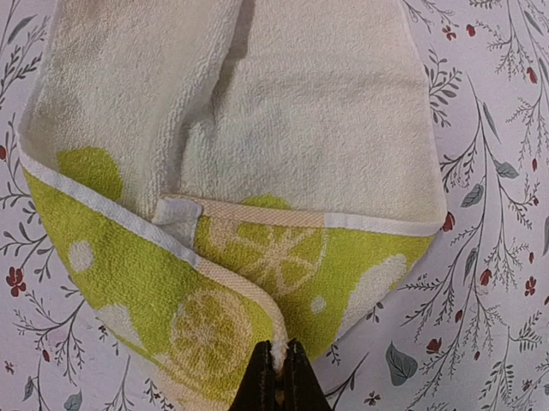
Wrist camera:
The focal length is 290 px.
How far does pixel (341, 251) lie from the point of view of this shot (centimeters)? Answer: 13.1 centimeters
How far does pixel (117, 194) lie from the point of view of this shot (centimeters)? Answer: 12.6 centimeters
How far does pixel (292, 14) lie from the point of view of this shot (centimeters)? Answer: 13.9 centimeters
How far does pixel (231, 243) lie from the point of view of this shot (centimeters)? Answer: 12.8 centimeters
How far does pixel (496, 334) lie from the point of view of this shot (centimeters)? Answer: 15.3 centimeters
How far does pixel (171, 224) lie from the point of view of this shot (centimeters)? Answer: 12.2 centimeters
